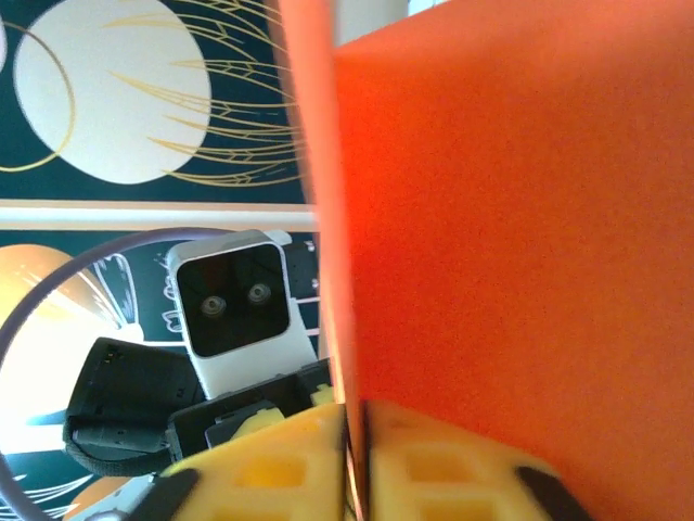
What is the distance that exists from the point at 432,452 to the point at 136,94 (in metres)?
0.667

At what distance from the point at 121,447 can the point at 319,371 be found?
122 millimetres

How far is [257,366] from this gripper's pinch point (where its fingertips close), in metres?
0.102

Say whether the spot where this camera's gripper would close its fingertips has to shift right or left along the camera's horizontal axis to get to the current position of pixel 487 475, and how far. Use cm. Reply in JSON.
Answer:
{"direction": "right", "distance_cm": 1.8}

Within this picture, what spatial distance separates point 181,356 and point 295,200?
1.416 ft

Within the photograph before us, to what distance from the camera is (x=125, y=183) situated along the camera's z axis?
616 mm

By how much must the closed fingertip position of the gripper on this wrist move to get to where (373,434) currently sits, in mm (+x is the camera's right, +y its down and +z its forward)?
(3, -5, -19)

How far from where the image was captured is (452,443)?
7.1cm

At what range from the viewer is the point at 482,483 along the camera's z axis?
0.196ft

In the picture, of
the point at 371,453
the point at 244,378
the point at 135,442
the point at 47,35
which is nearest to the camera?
the point at 371,453

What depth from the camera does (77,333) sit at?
0.628 m

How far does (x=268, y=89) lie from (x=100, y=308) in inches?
15.93

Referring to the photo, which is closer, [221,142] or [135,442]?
[135,442]

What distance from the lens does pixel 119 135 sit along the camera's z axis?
603mm

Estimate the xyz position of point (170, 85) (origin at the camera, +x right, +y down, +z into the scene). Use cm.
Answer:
(-24.8, -25.3, 59.9)

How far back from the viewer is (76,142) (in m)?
0.597

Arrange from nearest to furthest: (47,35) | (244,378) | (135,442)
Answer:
(244,378) < (135,442) < (47,35)

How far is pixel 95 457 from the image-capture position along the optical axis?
22.5 cm

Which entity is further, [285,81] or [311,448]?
[285,81]

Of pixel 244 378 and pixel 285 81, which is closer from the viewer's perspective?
pixel 244 378

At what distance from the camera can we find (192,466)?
0.215ft

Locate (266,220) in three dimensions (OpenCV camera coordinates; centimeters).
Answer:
(-12.2, -6.7, 65.1)

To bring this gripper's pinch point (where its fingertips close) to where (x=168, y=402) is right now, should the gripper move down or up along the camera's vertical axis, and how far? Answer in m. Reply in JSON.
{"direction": "down", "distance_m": 0.037}

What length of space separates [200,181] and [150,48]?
190 mm

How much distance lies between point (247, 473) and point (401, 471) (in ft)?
0.077

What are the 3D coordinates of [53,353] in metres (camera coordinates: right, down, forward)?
(-0.433, 0.130, 0.627)

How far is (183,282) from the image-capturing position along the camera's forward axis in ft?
0.534
